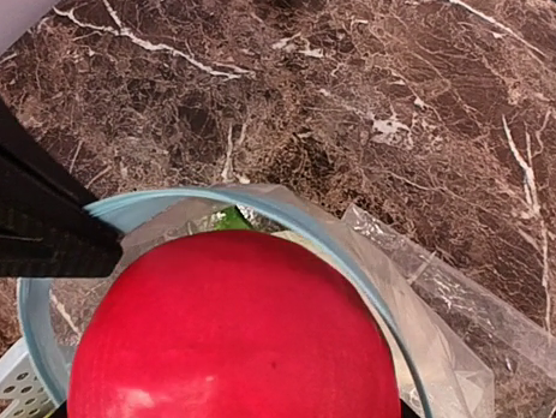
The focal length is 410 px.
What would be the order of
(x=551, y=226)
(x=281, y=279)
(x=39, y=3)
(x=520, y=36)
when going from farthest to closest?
(x=39, y=3) > (x=520, y=36) > (x=551, y=226) > (x=281, y=279)

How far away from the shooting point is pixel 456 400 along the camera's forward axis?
22.5 cm

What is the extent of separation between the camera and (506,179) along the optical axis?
0.874 feet

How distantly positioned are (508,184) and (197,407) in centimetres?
27.9

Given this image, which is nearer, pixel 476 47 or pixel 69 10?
pixel 476 47

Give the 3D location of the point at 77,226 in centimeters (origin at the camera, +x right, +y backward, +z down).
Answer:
(-4.6, -8.6, 0.4)

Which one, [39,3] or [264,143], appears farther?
[39,3]

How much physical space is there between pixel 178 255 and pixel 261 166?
0.22m

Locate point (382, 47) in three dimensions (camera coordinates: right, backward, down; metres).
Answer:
(0.088, -0.315, -0.132)

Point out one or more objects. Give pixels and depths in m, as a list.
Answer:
- red apple (235, 369): 0.059 m

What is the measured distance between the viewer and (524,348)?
229 mm

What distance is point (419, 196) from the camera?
0.892ft

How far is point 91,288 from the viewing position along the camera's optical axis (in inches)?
11.05

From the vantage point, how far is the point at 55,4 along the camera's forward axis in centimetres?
44.3

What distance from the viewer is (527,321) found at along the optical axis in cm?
23.4

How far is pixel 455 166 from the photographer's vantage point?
0.28 metres

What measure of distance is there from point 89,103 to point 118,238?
0.960 ft

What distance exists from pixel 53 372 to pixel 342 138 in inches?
9.54
